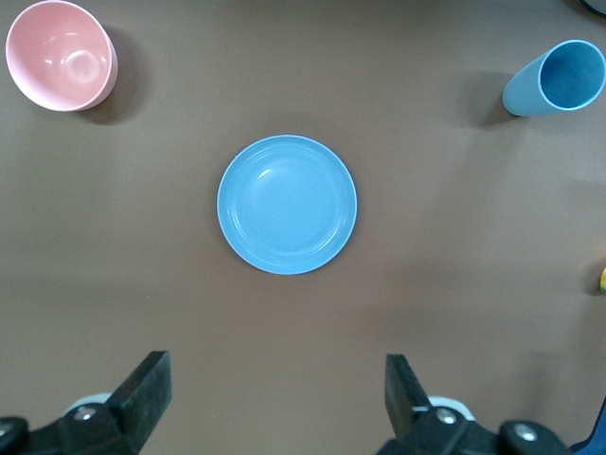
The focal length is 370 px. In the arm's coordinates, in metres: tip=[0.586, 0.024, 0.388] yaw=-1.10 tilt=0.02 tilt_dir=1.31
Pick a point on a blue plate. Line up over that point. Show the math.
Blue plate: at (287, 203)
Going straight down, the gripper lands at: (299, 242)
Error right in the image ~ -0.018 m
Error up in the image ~ 0.059 m
Image right, in the arm's axes = (cos(yaw), sin(yaw)) = (cos(-1.10), sin(-1.10)) = (0.454, -0.891)
Image up, in the arm's axes = (-sin(yaw), cos(yaw)) = (0.891, 0.454)
Move = error right * image right + error up * image up = -0.018 * (0.454, -0.891) + 0.059 * (0.891, 0.454) = (0.044, 0.043) m
Goal = tip + move = (0.586, 0.024) + (0.044, 0.043) = (0.630, 0.067) m
Length of the move = sqrt(0.044**2 + 0.043**2) = 0.062 m
Lined up to begin with (within 0.02 m)? 0.062 >= 0.02, so no
